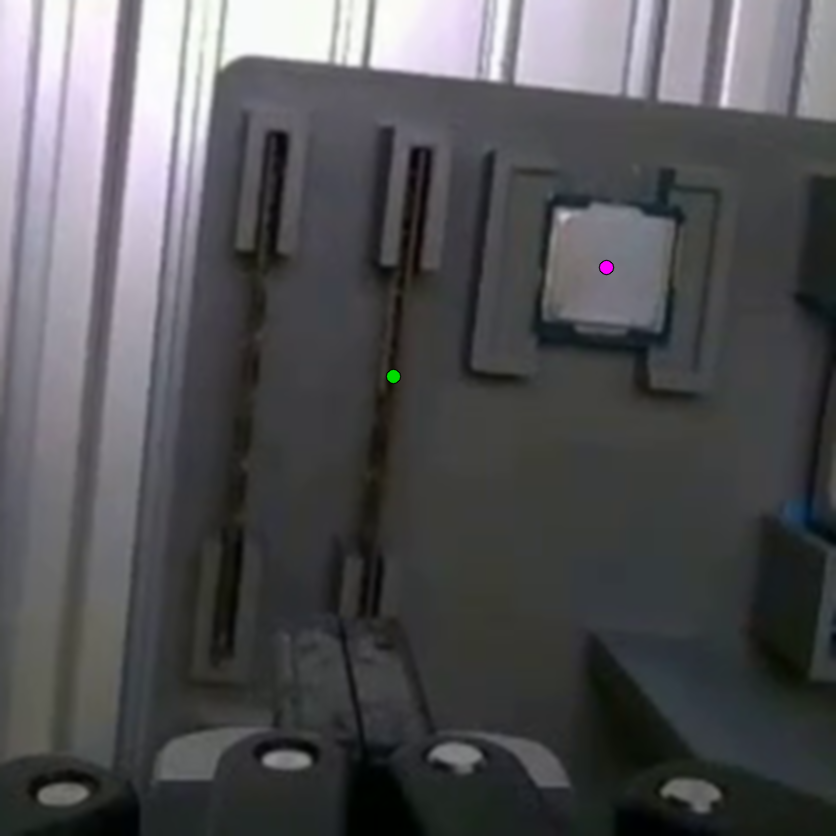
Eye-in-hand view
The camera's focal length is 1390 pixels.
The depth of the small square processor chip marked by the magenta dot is thirty-five centimetres.
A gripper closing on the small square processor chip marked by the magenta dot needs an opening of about three centimetres.
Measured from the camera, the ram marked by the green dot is thirty-six centimetres away.
